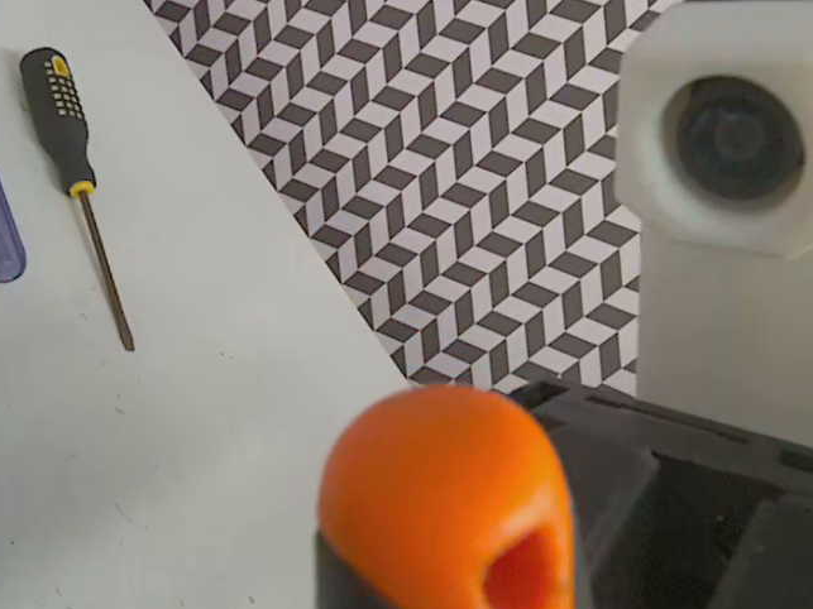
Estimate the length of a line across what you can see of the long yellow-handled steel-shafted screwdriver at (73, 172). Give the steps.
Physical span ~ 18.5 cm
Edge pixels: (38, 50), (126, 349)
Span in pixels = sqrt((126 - 38)**2 + (349 - 50)**2) = 312 px
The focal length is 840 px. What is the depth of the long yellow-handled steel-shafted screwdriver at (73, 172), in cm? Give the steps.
Depth = focal length * physical span / span in pixels = 840 * 18.5 / 312 = 49.8 cm
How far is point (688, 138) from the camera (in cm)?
13.1
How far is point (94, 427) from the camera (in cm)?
41.4
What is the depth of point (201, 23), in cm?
79.4
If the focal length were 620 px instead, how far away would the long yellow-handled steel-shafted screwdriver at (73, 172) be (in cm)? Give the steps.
Depth = focal length * physical span / span in pixels = 620 * 18.5 / 312 = 36.8 cm
